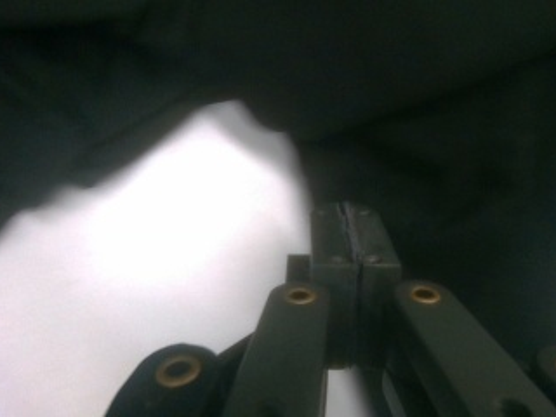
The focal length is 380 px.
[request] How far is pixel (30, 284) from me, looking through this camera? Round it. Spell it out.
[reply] Thirteen centimetres.
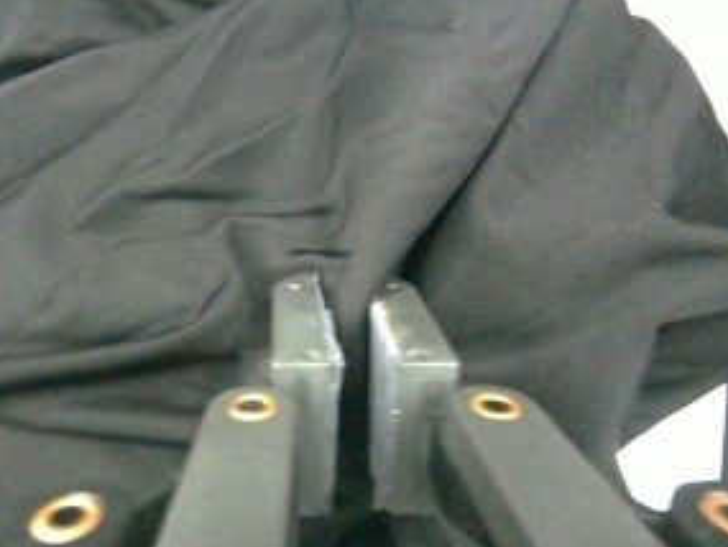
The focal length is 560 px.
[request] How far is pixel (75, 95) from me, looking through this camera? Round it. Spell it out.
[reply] Seventeen centimetres.
